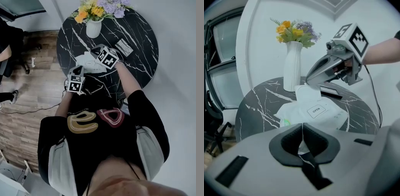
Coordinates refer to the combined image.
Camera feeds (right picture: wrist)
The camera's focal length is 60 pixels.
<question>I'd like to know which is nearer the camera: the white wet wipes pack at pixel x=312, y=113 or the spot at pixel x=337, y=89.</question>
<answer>the white wet wipes pack at pixel x=312, y=113</answer>
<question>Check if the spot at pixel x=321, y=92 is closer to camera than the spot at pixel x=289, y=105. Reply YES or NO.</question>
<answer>NO</answer>
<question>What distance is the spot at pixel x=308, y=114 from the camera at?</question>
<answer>approximately 12.9 centimetres</answer>
